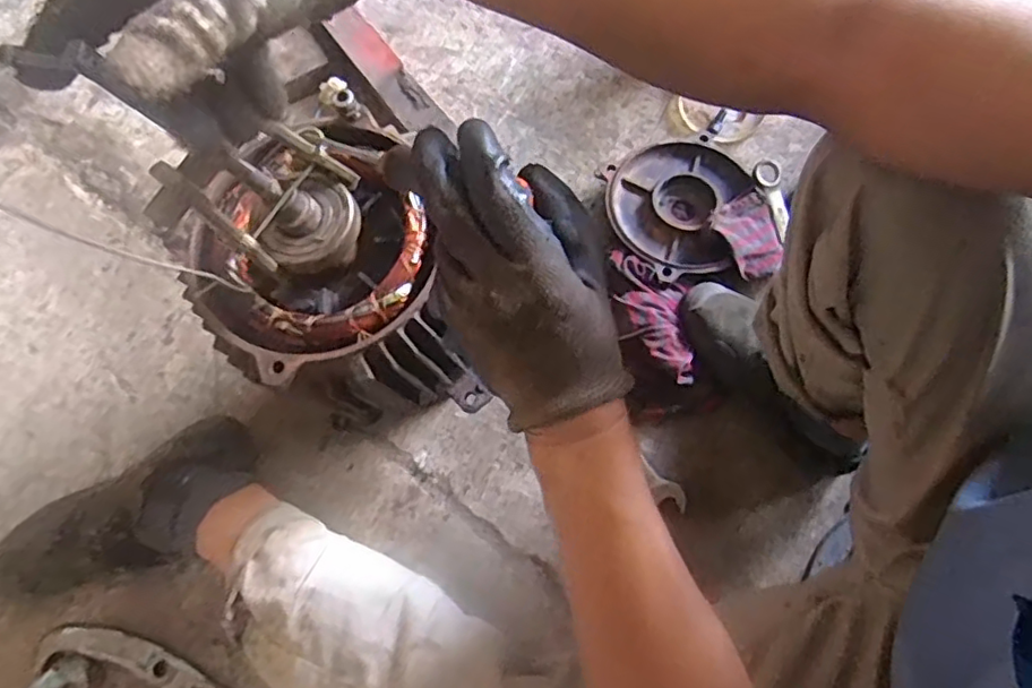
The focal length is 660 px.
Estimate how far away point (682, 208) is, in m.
0.78
